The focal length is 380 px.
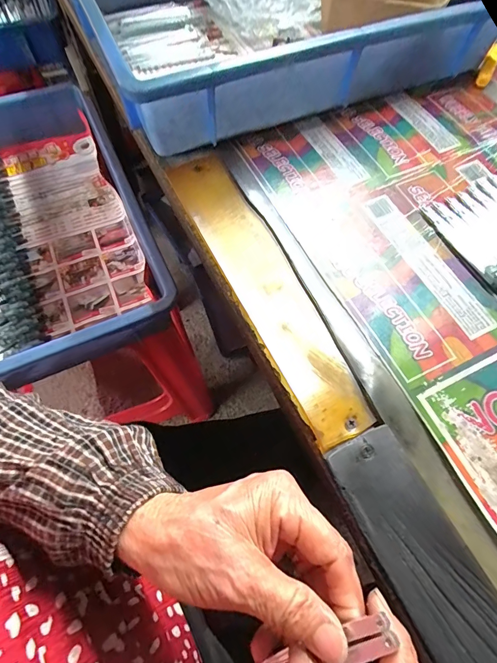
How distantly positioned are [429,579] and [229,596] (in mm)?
121

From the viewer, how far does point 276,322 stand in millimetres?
288

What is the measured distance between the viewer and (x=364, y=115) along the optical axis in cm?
39.6

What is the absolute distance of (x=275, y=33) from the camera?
1.444ft

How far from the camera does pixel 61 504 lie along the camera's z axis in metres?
0.199

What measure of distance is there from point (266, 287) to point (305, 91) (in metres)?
0.209

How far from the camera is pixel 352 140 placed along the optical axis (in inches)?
14.97

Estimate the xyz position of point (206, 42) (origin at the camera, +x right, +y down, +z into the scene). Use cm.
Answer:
(-4.8, -33.7, 43.8)

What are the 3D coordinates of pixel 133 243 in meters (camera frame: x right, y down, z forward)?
(-0.157, -0.121, 0.515)

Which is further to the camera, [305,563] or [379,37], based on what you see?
[379,37]

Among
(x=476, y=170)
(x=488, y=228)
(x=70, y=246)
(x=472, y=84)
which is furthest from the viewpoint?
(x=70, y=246)

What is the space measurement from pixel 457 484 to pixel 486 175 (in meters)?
0.296

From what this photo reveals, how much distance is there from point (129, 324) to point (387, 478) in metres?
0.279

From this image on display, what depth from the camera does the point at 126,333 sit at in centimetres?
41.2

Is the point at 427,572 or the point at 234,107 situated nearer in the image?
the point at 427,572

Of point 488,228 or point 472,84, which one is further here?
point 472,84

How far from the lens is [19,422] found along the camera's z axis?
24.5cm

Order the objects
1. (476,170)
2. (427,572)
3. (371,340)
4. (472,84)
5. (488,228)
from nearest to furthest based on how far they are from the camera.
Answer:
(427,572)
(371,340)
(488,228)
(476,170)
(472,84)

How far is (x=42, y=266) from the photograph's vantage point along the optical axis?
0.504 meters

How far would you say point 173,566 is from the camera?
6.93 inches

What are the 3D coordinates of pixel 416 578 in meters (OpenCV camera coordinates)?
(0.095, 0.139, 0.212)

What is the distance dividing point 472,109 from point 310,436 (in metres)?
0.405

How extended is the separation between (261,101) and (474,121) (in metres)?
0.238
